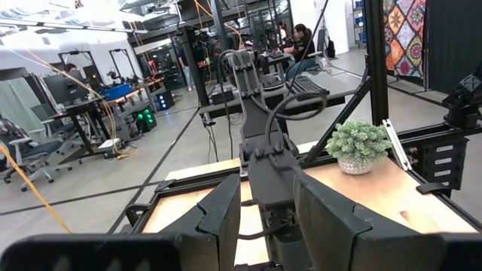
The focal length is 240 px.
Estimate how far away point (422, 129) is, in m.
0.778
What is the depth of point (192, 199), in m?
0.755
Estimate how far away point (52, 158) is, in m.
4.301
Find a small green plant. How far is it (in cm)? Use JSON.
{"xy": [358, 144], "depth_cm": 61.2}
